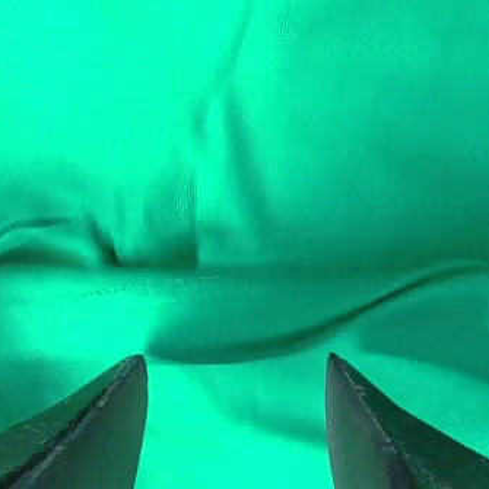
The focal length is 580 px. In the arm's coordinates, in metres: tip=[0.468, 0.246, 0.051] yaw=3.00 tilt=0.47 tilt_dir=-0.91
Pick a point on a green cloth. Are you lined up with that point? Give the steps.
Green cloth: pixel (240, 167)
Going straight down, the gripper lands at: (269, 313)
Gap right in the image ≈ -0.009 m
Gap up in the image ≈ 0.043 m
Image right, in the arm's axes = (cos(yaw), sin(yaw)) = (cos(3.00), sin(3.00)) = (-0.990, 0.141)
Image up, in the arm's axes = (-sin(yaw), cos(yaw)) = (-0.141, -0.990)
Move = gap right × image right + gap up × image up = -0.009 × (-0.990, 0.141) + 0.043 × (-0.141, -0.990) = (0.003, -0.044) m
Goal = tip + move = (0.468, 0.246) + (0.003, -0.044) = (0.471, 0.202) m
Length of the move = √(0.003² + (-0.044)²) = 0.044 m
Lined up (within 0.02 m)? 0.044 ≥ 0.02, so no
